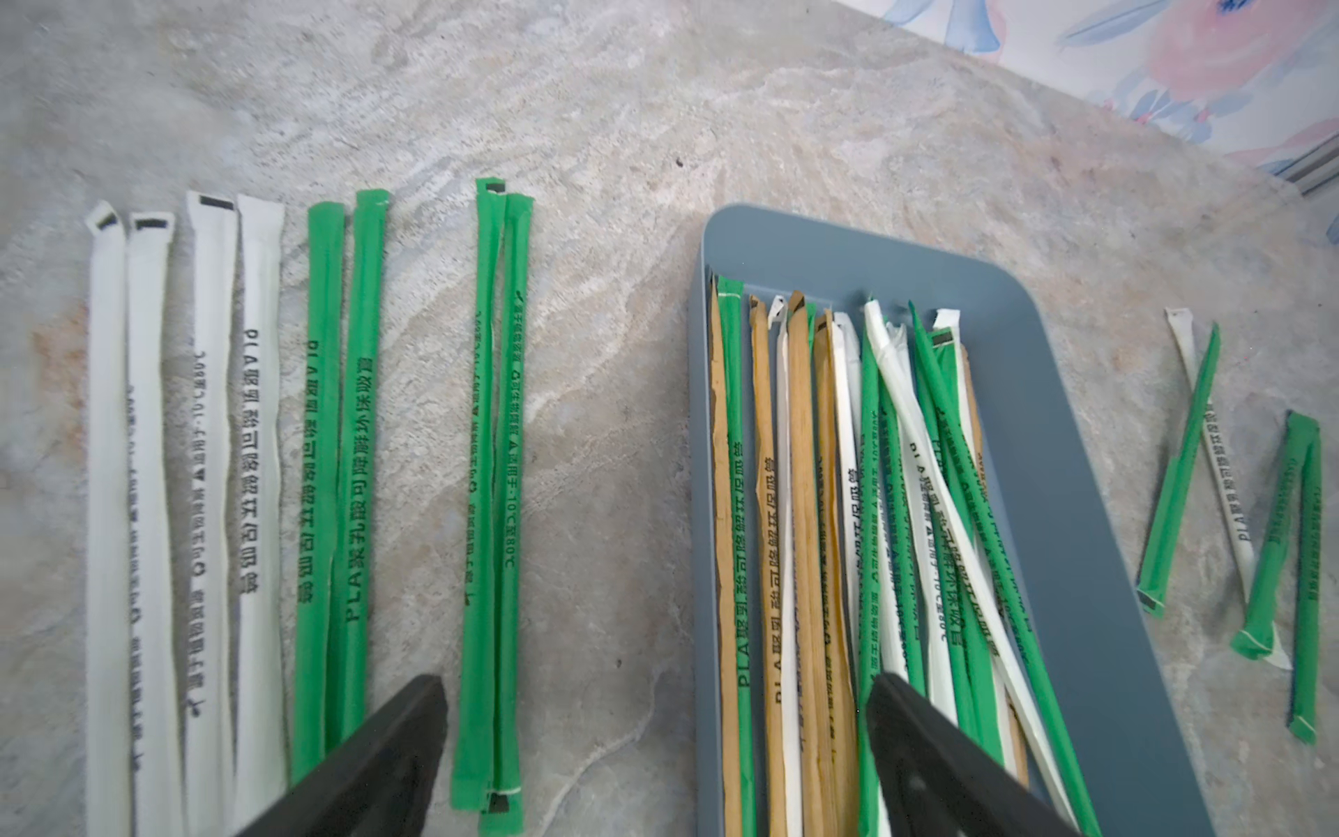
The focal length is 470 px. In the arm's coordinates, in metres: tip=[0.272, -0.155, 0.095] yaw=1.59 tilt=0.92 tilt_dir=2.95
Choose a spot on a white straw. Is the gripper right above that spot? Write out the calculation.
White straw: at (109, 792)
Spot straight below the gripper: (600, 674)
Offset right in the image ≈ -0.131 m
Offset up in the image ≈ -0.024 m
Image right, in the arm's axes = (cos(yaw), sin(yaw)) = (cos(1.59), sin(1.59)) = (-0.019, 1.000)
Image up, in the arm's axes = (-sin(yaw), cos(yaw)) = (-1.000, -0.019)
Move = offset right × image right + offset up × image up = -0.131 × (-0.019, 1.000) + (-0.024) × (-1.000, -0.019) = (0.026, -0.131) m
New position = tip + move = (0.272, -0.155) + (0.026, -0.131) = (0.298, -0.286) m
Length of the move = √(0.026² + (-0.131)²) = 0.134 m
Lined up (within 0.02 m)? 0.134 ≥ 0.02, so no
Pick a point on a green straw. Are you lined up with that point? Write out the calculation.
Green straw: at (1155, 570)
Spot straight below the gripper: (600, 674)
Offset right in the image ≈ 0.299 m
Offset up in the image ≈ 0.043 m
Image right, in the arm's axes = (cos(yaw), sin(yaw)) = (cos(1.59), sin(1.59)) = (-0.019, 1.000)
Image up, in the arm's axes = (-sin(yaw), cos(yaw)) = (-1.000, -0.019)
Move = offset right × image right + offset up × image up = 0.299 × (-0.019, 1.000) + 0.043 × (-1.000, -0.019) = (-0.049, 0.298) m
New position = tip + move = (0.272, -0.155) + (-0.049, 0.298) = (0.223, 0.143) m
Length of the move = √((-0.049)² + 0.298²) = 0.302 m
Lined up (within 0.02 m)? 0.302 ≥ 0.02, so no
